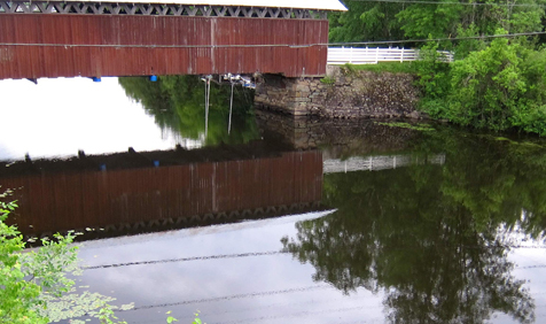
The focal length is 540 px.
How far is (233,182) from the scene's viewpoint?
1706 cm

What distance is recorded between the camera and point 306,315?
32.2 ft

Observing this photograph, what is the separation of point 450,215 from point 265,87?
16531 millimetres

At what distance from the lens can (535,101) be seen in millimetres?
24580

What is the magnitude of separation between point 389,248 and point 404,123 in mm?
15418

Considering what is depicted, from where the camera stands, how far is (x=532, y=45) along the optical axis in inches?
1001

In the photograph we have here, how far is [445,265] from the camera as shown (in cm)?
1172

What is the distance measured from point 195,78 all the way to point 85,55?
18.6 m

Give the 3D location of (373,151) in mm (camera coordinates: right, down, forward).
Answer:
(4052, -440, 21708)

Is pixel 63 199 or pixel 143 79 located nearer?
pixel 63 199

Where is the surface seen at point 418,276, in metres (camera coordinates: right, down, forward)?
(3.02, 2.38, 11.21)

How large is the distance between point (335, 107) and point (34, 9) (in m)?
14.5

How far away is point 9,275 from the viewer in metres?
4.83

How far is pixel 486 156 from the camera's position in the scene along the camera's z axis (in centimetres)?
2066

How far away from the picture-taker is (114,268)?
36.5 feet

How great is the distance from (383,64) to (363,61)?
112 centimetres

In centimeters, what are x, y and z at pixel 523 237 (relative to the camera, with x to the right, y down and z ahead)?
(633, 190, 1364)

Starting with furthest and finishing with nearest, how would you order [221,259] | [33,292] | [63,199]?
[63,199] → [221,259] → [33,292]

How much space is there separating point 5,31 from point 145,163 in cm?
739

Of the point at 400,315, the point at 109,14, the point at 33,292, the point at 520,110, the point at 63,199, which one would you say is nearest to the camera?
the point at 33,292

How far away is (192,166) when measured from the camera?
1850 centimetres

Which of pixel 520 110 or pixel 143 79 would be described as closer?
pixel 520 110

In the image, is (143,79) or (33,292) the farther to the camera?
(143,79)
